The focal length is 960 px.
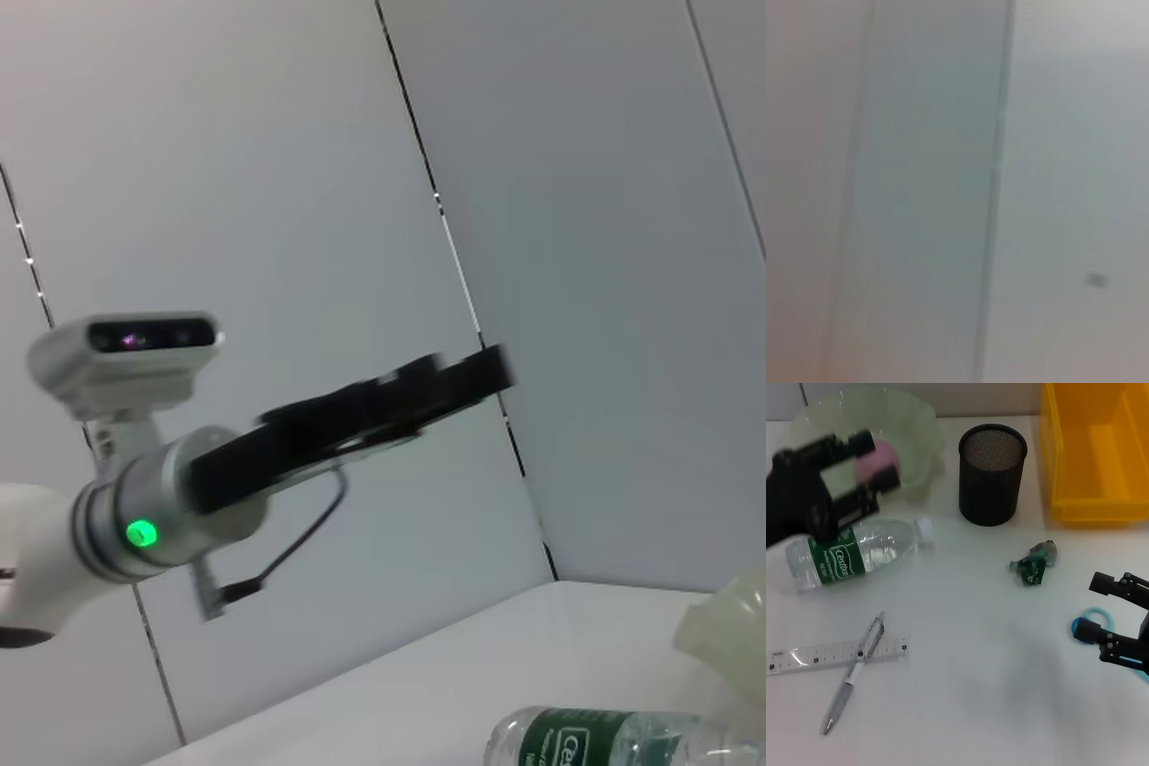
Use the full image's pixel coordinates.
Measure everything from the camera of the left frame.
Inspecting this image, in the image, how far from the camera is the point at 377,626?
3.096 feet

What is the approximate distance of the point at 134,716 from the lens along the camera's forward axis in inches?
33.91

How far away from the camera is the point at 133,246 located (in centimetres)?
89.8

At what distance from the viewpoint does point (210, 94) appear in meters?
0.94

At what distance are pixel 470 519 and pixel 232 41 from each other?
0.53 metres

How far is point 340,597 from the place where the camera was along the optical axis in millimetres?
934

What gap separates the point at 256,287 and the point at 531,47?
336 millimetres

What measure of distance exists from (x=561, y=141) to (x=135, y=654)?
577 millimetres

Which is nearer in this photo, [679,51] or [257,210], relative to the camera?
[679,51]

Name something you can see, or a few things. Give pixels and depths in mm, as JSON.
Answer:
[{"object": "bottle", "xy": [597, 743], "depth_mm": 443}]

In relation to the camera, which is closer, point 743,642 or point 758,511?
point 743,642

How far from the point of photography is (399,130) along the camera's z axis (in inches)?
39.57

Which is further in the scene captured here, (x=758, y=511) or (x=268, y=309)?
(x=268, y=309)

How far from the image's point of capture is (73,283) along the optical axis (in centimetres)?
87.7

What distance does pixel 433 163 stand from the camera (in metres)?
1.00

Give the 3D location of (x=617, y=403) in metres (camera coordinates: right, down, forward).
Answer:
(0.205, 0.017, 0.834)

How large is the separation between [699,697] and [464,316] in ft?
1.64

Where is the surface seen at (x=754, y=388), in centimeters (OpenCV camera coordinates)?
(26.8, 0.4, 68.9)
